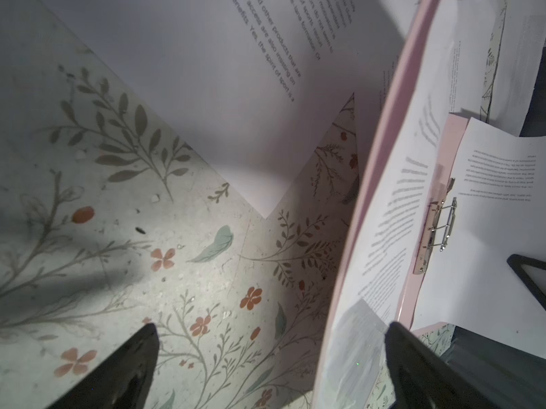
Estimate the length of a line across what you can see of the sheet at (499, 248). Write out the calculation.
True size ≈ 28.9 cm
Edge pixels: (482, 335), (521, 138)
Size in pixels = √((521 - 482)² + (335 - 138)²) = 201 px
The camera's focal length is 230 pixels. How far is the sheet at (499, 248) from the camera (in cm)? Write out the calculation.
Depth = focal length × true size / size in pixels = 230 × 28.9 / 201 = 33.1 cm
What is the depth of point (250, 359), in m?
0.170
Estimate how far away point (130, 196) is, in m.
0.103
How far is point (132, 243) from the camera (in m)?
0.107
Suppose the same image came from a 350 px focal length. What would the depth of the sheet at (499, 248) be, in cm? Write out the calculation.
Depth = focal length × true size / size in pixels = 350 × 28.9 / 201 = 50.3 cm
